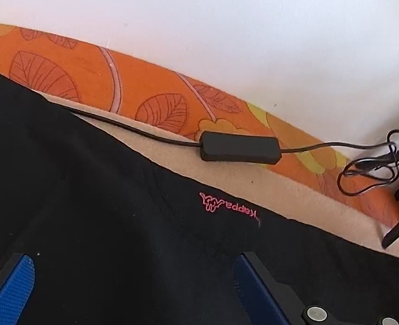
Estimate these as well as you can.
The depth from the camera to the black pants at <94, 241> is 142 mm.
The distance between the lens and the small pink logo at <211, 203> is 197 mm.
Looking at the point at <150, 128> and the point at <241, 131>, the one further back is the point at <241, 131>.
